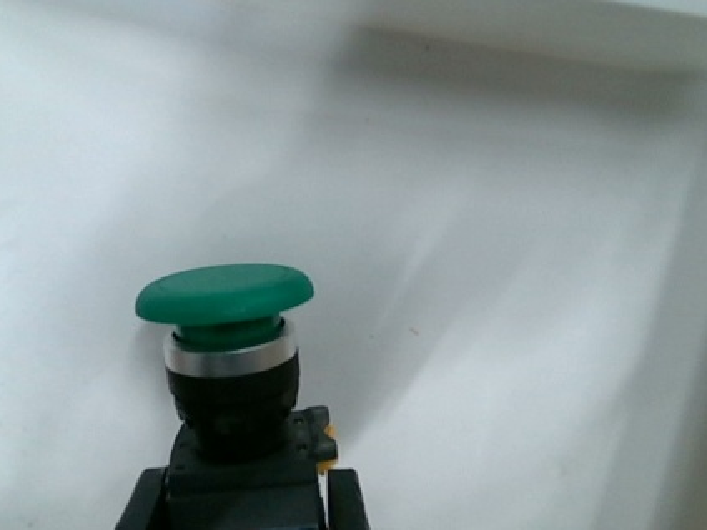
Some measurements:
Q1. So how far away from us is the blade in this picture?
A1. Not in this picture.

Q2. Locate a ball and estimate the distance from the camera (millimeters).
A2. Not visible.

Q3. How far into the scene is point <538, 402>, counting from the camera?
A3. 210mm.

Q4. What is the depth value of the round green cap?
A4. 139mm.

